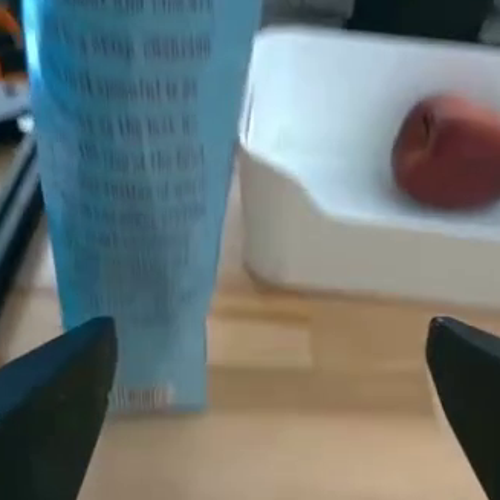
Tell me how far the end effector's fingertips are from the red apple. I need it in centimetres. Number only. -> 20.5
